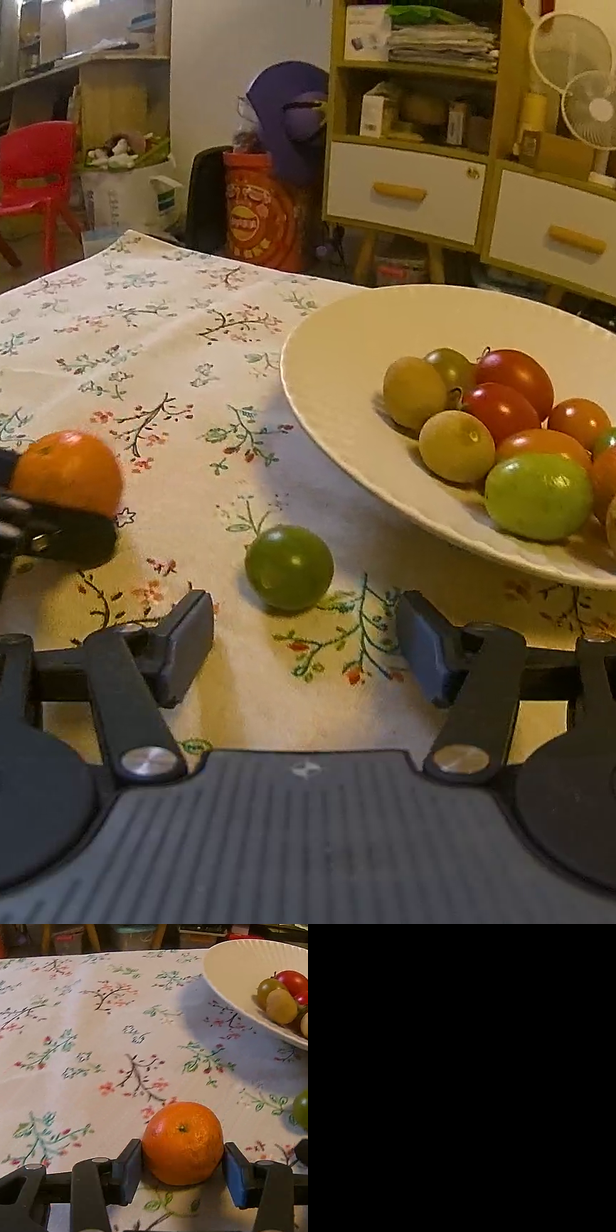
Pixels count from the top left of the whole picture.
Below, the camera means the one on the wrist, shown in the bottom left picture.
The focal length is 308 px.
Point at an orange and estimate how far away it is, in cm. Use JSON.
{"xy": [182, 1142], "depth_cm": 13.4}
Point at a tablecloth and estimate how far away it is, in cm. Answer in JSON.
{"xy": [27, 1043], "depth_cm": 22.4}
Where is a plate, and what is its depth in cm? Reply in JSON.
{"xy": [233, 969], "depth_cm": 28.2}
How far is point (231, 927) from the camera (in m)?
1.112
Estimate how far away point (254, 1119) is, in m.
0.194
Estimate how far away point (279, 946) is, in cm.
32.0
